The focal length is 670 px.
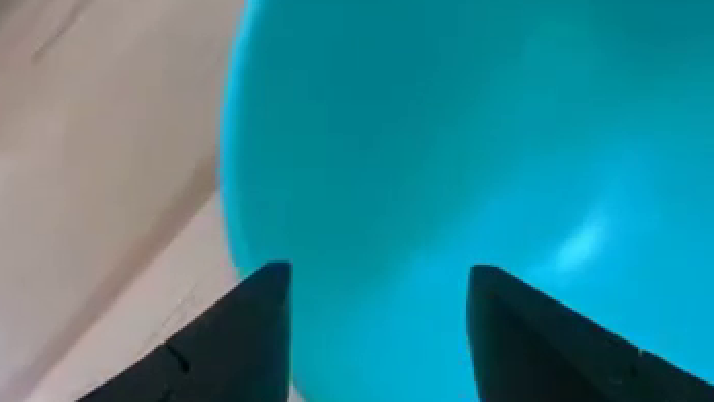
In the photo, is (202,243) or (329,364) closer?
(329,364)

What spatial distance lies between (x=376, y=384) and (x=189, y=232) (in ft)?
0.230

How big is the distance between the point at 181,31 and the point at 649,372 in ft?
0.475

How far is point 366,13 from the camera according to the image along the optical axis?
14.4cm

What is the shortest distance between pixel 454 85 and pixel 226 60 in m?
0.063

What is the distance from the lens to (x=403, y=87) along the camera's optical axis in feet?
0.568

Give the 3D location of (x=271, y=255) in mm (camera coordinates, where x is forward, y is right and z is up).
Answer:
(130, -17, -11)

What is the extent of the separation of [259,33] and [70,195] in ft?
0.295

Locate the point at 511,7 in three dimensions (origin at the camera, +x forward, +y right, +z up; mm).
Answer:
(176, 41, 51)

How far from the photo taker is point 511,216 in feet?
0.650

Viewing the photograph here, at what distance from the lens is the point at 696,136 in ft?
0.602

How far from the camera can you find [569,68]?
190 mm

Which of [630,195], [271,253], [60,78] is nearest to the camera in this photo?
[271,253]

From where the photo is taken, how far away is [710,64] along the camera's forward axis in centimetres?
17.6

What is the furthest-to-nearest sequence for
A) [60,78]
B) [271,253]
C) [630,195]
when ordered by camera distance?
[630,195]
[60,78]
[271,253]

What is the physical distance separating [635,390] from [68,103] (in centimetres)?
15.2

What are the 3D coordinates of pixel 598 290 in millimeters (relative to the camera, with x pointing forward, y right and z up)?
(191, 68, -25)

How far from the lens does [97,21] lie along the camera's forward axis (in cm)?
16.9

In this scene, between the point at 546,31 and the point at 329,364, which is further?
the point at 546,31

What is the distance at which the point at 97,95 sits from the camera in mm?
172

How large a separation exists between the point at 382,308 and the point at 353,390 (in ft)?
0.116

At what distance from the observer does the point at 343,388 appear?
14.0 cm

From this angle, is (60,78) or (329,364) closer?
(329,364)
